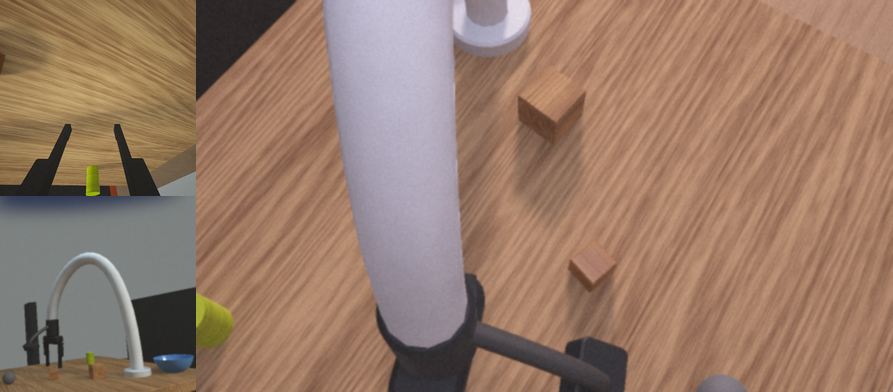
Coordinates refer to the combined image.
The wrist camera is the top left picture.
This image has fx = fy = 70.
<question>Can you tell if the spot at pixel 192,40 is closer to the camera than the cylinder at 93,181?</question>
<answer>yes</answer>
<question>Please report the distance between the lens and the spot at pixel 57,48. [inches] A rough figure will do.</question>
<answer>3 inches</answer>
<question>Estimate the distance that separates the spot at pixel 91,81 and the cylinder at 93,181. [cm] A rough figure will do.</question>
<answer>26 centimetres</answer>
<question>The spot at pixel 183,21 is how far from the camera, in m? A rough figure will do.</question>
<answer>0.08 metres</answer>
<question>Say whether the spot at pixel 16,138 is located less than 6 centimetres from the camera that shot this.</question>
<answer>no</answer>
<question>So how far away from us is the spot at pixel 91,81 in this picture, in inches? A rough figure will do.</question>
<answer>4 inches</answer>
